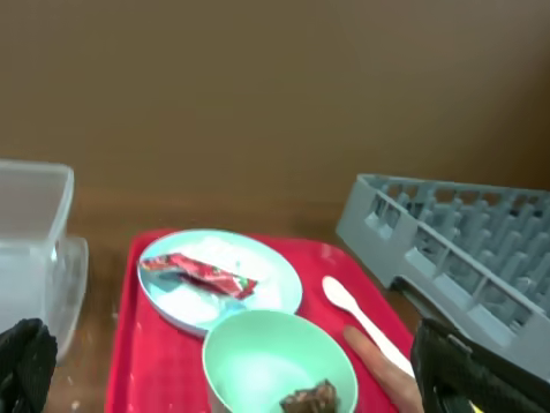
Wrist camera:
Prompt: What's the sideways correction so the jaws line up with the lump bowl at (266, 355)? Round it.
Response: Right: 0.03 metres.

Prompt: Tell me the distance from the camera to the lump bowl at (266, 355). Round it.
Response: 0.34 metres.

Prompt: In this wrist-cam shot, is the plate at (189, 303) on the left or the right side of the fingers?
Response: Left.

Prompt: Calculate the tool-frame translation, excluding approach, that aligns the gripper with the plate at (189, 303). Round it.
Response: Left: 0.04 metres / down: 0.18 metres.

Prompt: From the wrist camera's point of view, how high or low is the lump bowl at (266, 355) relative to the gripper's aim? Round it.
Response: Down: 0.20 metres.

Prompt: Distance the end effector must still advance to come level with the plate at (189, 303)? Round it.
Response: 0.23 metres.

